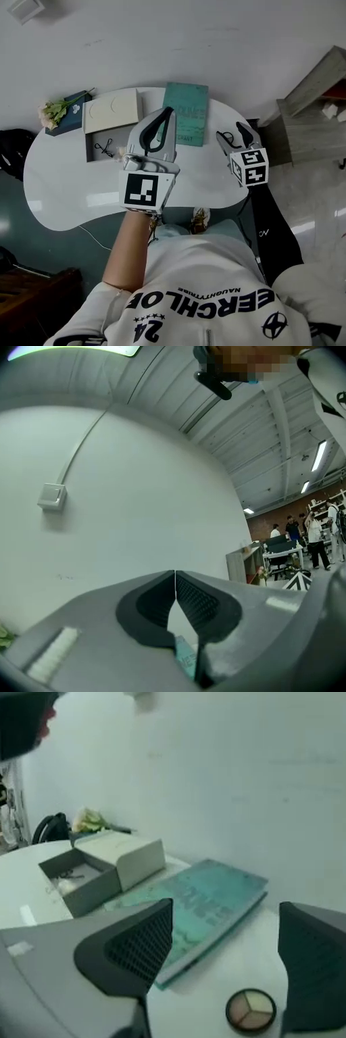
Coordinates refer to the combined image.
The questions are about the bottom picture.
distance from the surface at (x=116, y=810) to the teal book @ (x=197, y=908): 55 cm
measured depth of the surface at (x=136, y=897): 33 cm
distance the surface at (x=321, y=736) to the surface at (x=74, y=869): 69 cm
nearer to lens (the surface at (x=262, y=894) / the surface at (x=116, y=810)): the surface at (x=262, y=894)
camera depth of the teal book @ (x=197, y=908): 28 cm
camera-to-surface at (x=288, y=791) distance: 28 cm
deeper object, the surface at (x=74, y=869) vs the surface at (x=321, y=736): the surface at (x=74, y=869)
